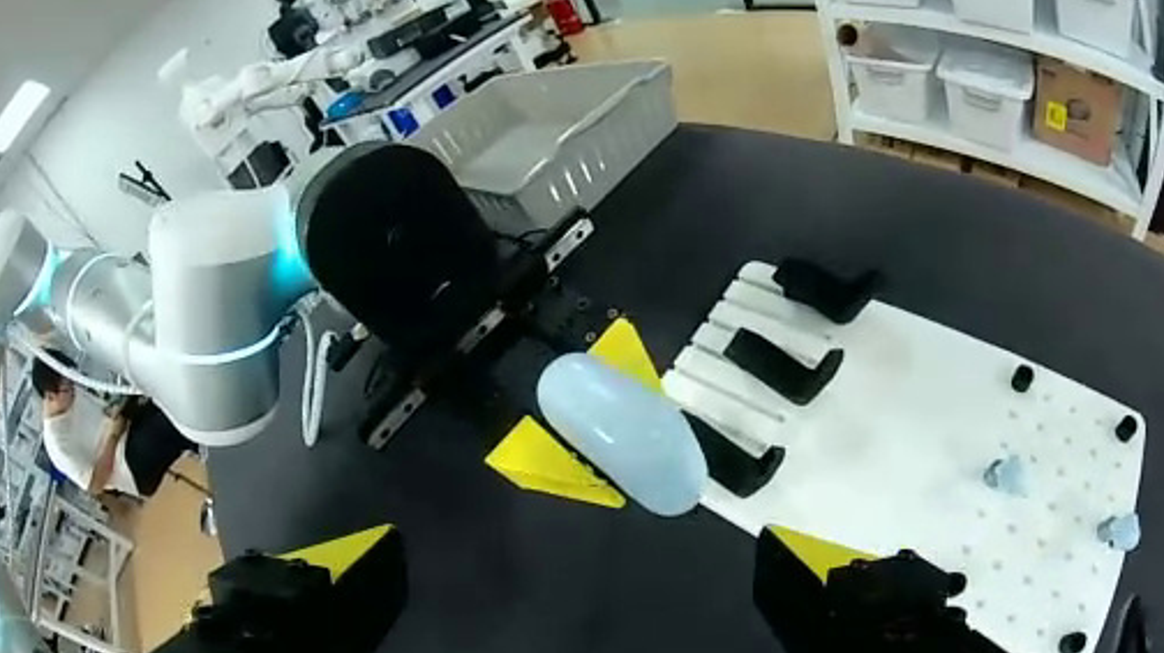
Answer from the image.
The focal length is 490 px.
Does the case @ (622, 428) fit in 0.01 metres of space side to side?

nope

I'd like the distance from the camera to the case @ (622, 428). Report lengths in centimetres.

12.0

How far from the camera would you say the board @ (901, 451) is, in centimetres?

20.7

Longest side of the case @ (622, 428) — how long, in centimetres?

5.6

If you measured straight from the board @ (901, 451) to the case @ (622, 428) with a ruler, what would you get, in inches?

6.8

